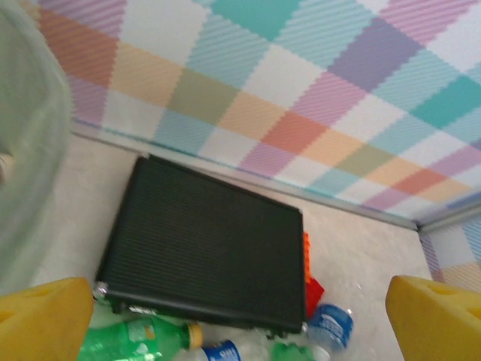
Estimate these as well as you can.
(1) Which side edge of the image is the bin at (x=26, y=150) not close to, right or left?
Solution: right
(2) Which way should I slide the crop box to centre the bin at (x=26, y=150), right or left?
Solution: left
